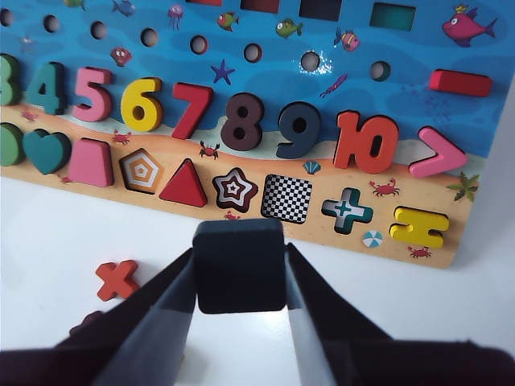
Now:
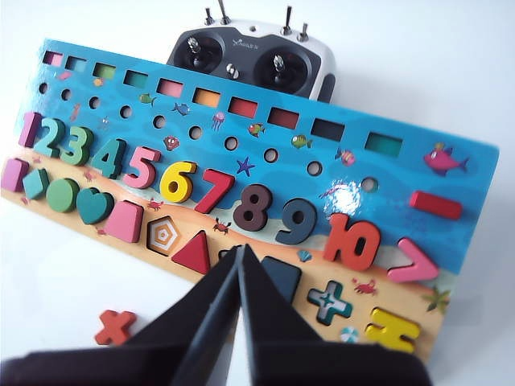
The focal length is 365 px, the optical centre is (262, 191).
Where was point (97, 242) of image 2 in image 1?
[66, 192]
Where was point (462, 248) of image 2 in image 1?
[489, 129]
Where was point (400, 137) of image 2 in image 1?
[411, 4]
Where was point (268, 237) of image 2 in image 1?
[267, 154]
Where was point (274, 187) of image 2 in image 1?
[264, 93]
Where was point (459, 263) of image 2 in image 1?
[489, 144]
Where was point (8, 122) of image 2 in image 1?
out of view
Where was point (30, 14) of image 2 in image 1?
out of view
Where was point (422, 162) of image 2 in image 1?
[440, 33]
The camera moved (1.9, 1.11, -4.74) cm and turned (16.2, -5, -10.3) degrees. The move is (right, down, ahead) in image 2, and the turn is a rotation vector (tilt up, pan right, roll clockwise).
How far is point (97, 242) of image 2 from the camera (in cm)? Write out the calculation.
Same point in image 1: (66, 192)
Lens distortion: small
Corrected for the turn = (66, 192) rotated by (-16.2, 5, 10.3) degrees = (94, 263)
Disparity in y = 263 - 242 = 21 px
Pixels from centre = 263 - 191 = 72 px
Depth = (focal length * move down - pixels from centre * move ahead) / disparity = (365 * 1.11 - 72 * (-4.74)) / 21 = (405.15 - (-341.28)) / 21 = 746.43 / 21 = 35.5 cm
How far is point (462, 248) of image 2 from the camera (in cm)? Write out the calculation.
Same point in image 1: (489, 129)
Lens distortion: small
Corrected for the turn = (489, 129) rotated by (-16.2, 5, 10.3) degrees = (536, 280)
Disparity in x = 536 - 462 = 74 px
Pixels from centre = 536 - 262 = 274 px
Depth = (focal length * move right - pixels from centre * move ahead) / disparity = (365 * 1.9 - 274 * (-4.74)) / 74 = (693.5 - (-1298.76)) / 74 = 1992.26 / 74 = 26.9 cm
